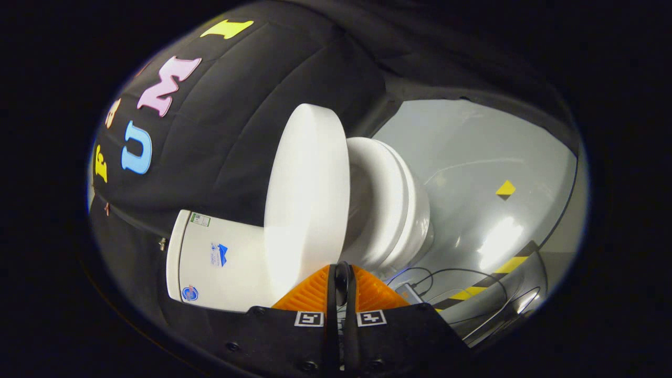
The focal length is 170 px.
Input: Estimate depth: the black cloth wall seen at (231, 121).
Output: Looks like 22.6 in.
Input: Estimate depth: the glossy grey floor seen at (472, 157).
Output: Looks like 19.5 in.
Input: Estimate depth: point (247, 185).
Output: Looks like 32.7 in.
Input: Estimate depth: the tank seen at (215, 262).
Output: Looks like 13.2 in.
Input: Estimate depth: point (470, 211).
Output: Looks like 17.9 in.
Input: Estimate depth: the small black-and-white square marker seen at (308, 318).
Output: Looks like 2.4 in.
